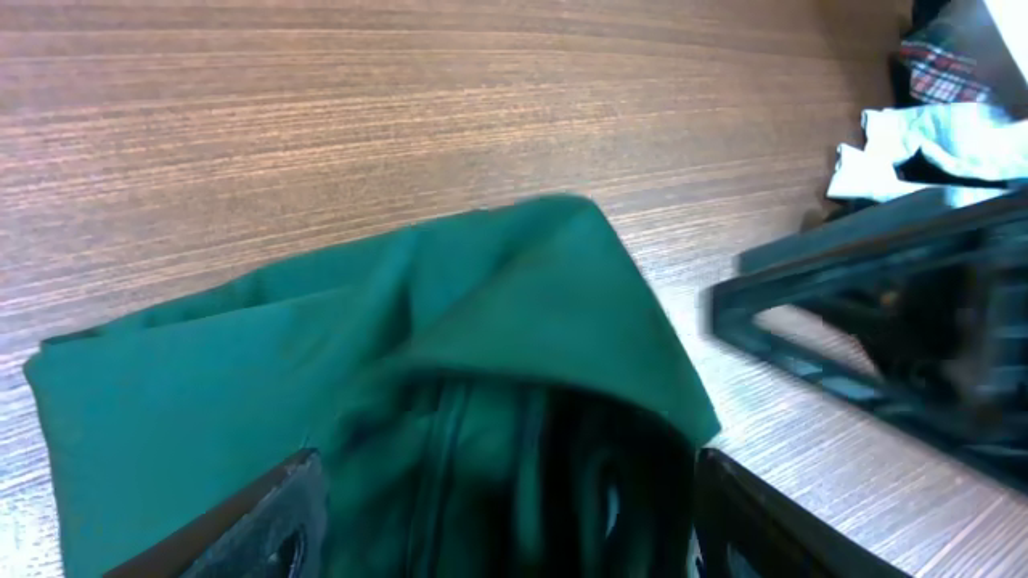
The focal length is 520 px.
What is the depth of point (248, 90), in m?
0.249
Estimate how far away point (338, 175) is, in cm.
25.4
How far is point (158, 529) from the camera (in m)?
0.181
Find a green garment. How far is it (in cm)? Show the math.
Pixel: (452, 350)
Opposite edges: (54, 489), (691, 364)
Apparent span = sqrt((691 - 54)^2 + (489 - 364)^2) = 649 px
Real span ≈ 27.7 cm
Distance = focal length * real span / apparent span = 520 * 27.7 / 649 = 22.2 cm
